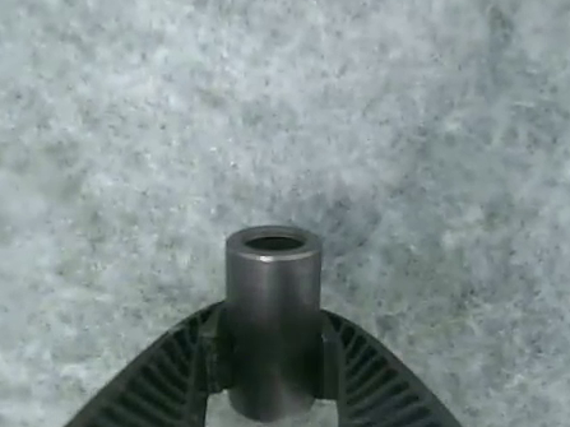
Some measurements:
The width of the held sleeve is 0.8 in.
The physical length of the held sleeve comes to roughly 1.6 in.
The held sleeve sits 4.2 in from the camera.
